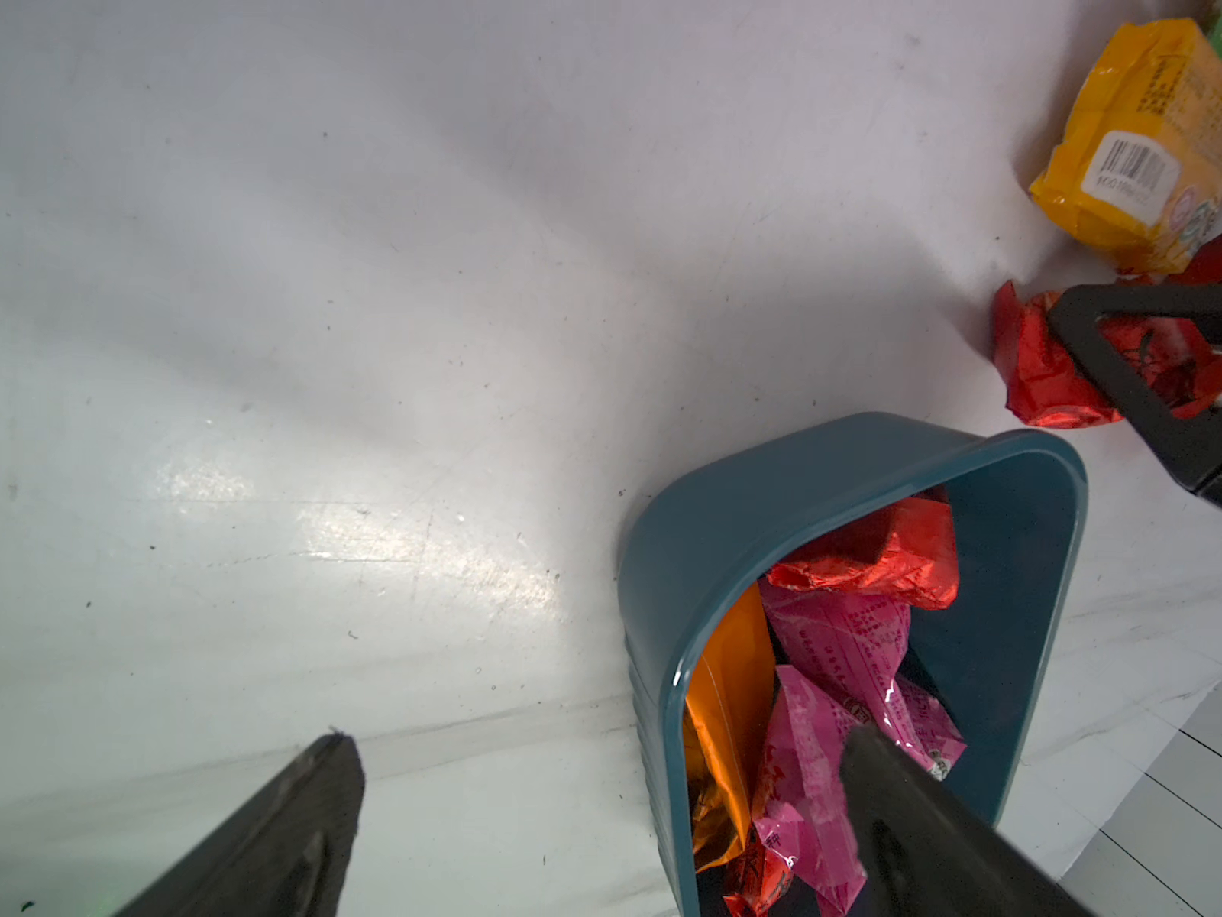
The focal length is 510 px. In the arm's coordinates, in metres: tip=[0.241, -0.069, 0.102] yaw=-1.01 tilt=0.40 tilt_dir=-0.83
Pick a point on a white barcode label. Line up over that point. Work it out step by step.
White barcode label: pixel (1133, 173)
Spot straight below the gripper: (473, 526)
Offset right in the image ~ 0.225 m
Offset up in the image ~ 0.099 m
Image right, in the arm's axes = (cos(yaw), sin(yaw)) = (cos(-1.01), sin(-1.01)) = (0.532, -0.847)
Image up, in the arm's axes = (-sin(yaw), cos(yaw)) = (0.847, 0.532)
Move = offset right * image right + offset up * image up = 0.225 * (0.532, -0.847) + 0.099 * (0.847, 0.532) = (0.204, -0.138) m
Goal = tip + move = (0.241, -0.069) + (0.204, -0.138) = (0.445, -0.207) m
Distance to move = sqrt(0.204**2 + (-0.138)**2) = 0.246 m
Lined up before the move (within 0.02 m)? 0.246 >= 0.02, so no
